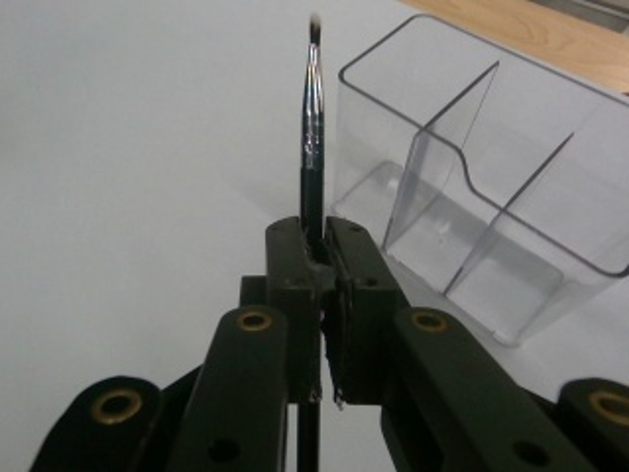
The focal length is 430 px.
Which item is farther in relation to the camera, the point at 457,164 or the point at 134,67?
the point at 134,67

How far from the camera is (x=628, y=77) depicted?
35.7cm

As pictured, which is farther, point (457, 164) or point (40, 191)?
point (40, 191)

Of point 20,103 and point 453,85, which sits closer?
point 453,85

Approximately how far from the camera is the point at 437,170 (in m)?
0.178

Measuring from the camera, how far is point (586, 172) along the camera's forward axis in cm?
20.3

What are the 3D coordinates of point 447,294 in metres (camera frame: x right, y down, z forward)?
(0.072, 0.032, 0.241)

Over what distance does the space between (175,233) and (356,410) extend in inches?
5.75

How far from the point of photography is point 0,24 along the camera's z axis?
37.2cm

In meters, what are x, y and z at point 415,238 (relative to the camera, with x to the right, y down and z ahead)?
(0.059, 0.002, 0.258)

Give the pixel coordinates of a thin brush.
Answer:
(311, 126)

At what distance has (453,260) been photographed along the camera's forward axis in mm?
251

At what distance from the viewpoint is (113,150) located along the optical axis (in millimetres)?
294

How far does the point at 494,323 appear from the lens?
233 millimetres

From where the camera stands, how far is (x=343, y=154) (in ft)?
0.720

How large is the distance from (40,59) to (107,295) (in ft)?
0.806

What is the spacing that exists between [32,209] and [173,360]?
0.149 metres

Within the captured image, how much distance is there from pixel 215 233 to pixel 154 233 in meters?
0.039
